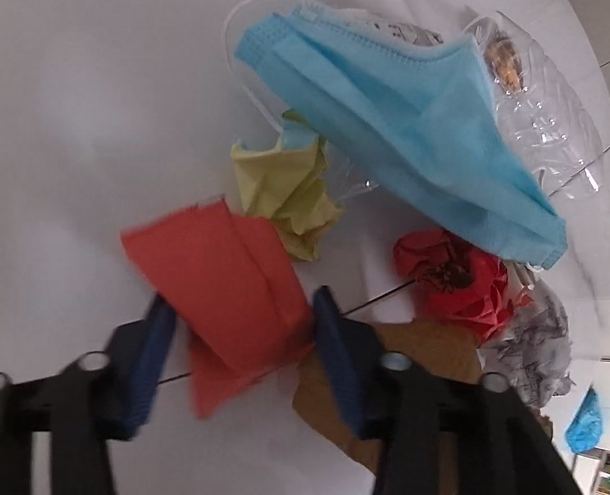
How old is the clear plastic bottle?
The photo doesn't show how old the bottle is, so I can't tell.

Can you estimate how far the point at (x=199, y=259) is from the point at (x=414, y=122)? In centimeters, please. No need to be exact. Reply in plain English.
The point at (x=414, y=122) and the point at (x=199, y=259) are 8 cm apart.

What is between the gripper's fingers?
A folded red piece of paper

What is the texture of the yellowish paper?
It looks crumpled, with creases and folds.

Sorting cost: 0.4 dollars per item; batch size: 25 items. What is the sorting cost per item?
0.4 dollars

